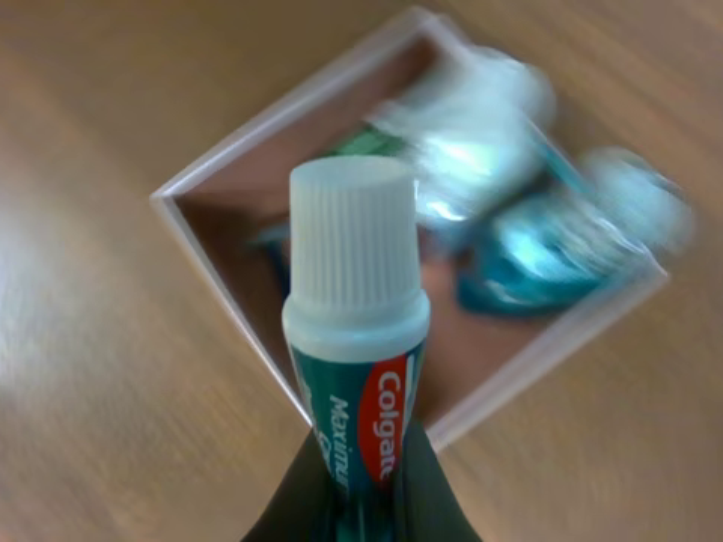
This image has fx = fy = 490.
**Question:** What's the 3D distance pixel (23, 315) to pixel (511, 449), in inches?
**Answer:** They're about 14.2 inches apart.

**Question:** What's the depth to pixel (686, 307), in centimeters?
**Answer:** Its depth is about 33.9 centimeters.

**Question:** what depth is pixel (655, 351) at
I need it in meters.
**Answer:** About 0.334 meters.

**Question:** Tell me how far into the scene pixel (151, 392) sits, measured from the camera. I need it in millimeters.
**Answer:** Its depth is about 338 millimeters.

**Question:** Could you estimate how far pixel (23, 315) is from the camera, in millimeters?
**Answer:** Its depth is about 352 millimeters.

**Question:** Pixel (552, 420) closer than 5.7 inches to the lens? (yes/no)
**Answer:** no

